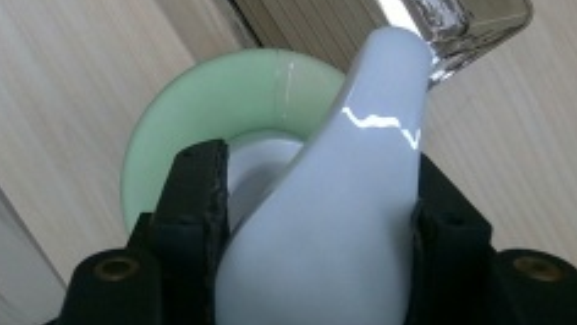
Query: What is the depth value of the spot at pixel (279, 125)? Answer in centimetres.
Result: 16.2
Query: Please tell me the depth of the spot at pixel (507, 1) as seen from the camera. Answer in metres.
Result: 0.343
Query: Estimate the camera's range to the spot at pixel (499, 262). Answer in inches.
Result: 3.1
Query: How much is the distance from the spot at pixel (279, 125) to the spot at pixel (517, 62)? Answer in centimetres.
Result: 31.5
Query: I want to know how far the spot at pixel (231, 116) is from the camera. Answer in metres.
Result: 0.160
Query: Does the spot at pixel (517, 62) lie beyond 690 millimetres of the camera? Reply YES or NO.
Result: NO
